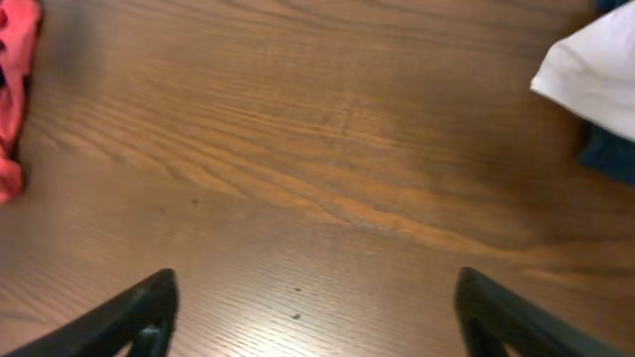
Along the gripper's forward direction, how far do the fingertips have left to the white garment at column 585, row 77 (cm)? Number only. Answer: 17.2
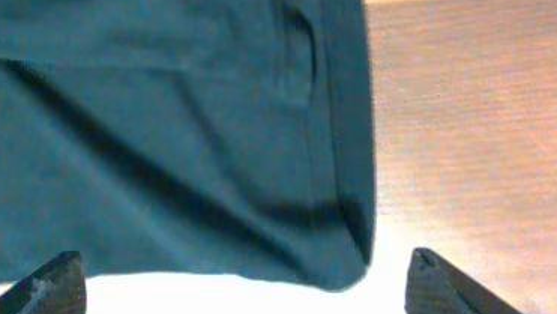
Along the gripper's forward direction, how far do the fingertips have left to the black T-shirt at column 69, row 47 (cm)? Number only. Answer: 21.9
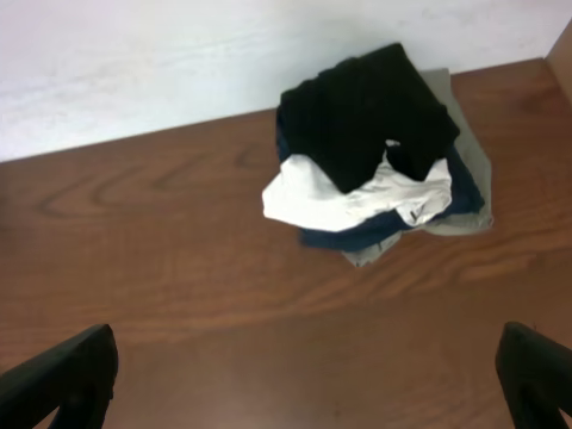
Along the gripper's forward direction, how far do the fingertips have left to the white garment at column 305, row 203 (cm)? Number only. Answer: 40.5
